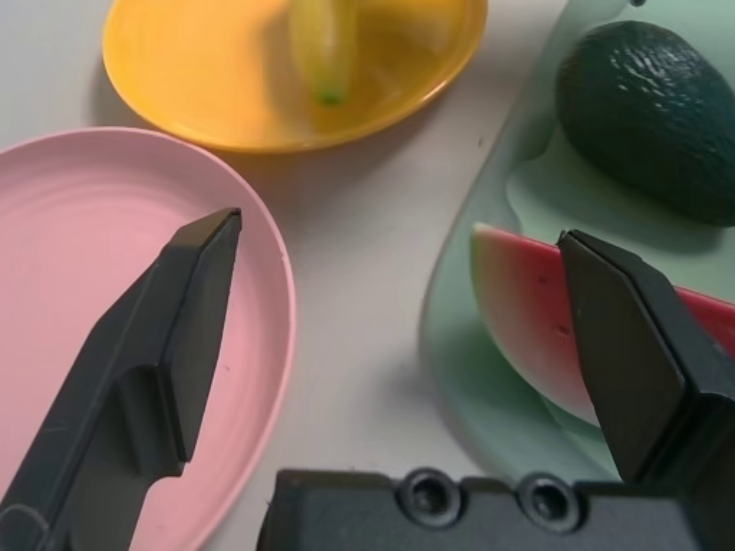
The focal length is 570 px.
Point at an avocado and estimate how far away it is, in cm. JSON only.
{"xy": [646, 109], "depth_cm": 18.7}
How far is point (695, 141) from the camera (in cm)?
18.3
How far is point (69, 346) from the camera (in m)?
0.221
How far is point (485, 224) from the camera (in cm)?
22.0
